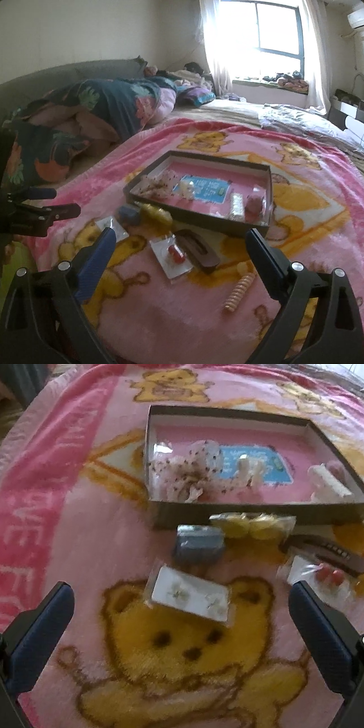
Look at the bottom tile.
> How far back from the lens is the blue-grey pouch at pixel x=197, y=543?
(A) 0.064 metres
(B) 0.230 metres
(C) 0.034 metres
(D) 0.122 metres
(B) 0.230 metres
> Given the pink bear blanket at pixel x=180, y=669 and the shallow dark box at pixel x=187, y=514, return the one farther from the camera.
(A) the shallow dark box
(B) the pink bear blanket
(A) the shallow dark box
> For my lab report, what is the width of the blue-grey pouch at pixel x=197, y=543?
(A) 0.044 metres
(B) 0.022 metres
(A) 0.044 metres
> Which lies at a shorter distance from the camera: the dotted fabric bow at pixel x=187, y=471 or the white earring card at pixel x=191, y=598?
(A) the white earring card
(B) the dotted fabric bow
(A) the white earring card
